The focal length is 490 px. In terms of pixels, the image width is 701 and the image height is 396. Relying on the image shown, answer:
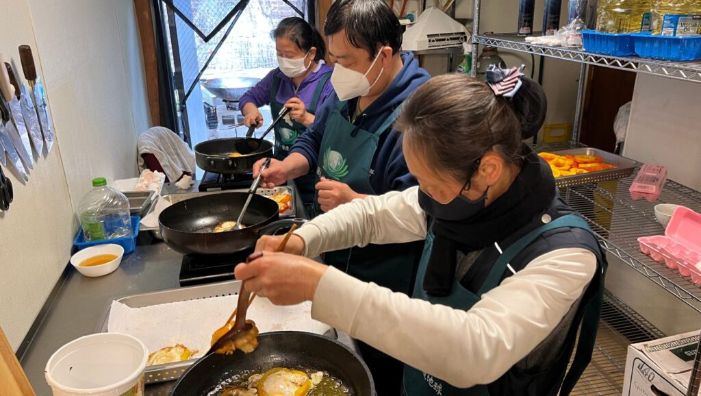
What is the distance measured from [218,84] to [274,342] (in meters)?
2.98

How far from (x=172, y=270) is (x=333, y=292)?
102 cm

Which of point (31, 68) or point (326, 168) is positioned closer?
point (31, 68)

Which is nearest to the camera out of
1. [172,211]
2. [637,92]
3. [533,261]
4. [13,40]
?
[533,261]

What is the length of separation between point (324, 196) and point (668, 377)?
1.19m

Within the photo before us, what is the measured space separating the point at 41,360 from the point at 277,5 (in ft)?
9.68

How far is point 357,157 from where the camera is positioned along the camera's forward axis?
1.67m

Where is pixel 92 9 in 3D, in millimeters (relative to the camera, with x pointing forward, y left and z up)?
(2414, 1266, 920)

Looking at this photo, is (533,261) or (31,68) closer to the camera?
(533,261)

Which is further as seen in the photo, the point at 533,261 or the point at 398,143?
the point at 398,143

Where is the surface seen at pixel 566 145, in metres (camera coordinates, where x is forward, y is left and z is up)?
(2.91, -1.28, 0.31)

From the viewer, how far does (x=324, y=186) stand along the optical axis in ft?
5.09

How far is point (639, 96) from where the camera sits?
2369 millimetres

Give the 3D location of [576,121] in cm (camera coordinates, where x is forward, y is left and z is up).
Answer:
(296, -136, 46)

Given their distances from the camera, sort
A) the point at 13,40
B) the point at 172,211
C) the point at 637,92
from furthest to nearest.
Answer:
1. the point at 637,92
2. the point at 172,211
3. the point at 13,40

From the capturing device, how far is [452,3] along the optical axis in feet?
11.6

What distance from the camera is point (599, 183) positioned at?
2326 millimetres

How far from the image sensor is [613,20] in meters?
1.73

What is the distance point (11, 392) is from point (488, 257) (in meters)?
0.92

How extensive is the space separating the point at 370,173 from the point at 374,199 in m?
0.30

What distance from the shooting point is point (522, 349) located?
83 centimetres

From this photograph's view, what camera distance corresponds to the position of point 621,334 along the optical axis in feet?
8.67

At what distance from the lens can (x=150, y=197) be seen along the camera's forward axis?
2.15 metres
